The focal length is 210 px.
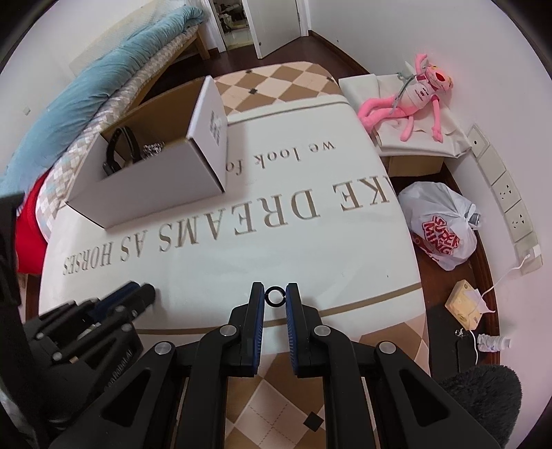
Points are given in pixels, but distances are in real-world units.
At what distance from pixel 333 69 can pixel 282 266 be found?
1.481 metres

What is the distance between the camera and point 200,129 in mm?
144

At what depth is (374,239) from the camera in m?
0.154

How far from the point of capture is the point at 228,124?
0.237 m

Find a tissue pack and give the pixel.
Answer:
(466, 304)

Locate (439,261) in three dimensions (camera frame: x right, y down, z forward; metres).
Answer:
(0.476, 0.076, 0.475)

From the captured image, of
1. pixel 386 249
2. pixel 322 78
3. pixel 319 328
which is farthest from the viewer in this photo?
pixel 322 78

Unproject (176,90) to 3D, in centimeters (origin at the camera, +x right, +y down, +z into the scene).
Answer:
(-11.1, -16.4, 18.3)

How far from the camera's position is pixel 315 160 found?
192 millimetres

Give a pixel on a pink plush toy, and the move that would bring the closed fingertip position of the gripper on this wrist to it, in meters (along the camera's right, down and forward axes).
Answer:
(411, 100), offset (0.441, -0.470, 0.349)

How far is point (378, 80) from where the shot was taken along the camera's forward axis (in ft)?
1.910

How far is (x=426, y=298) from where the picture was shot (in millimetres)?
496

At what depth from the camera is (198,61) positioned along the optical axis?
1538 millimetres

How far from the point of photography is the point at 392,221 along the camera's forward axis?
0.513 ft

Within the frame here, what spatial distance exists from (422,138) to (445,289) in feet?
1.536

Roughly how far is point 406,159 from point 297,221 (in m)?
0.544

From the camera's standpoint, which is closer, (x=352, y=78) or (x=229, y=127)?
(x=229, y=127)

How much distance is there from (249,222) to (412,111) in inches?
27.96

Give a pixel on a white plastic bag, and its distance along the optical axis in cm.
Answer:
(442, 227), 39.8 cm

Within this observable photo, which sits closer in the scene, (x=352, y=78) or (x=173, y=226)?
(x=173, y=226)
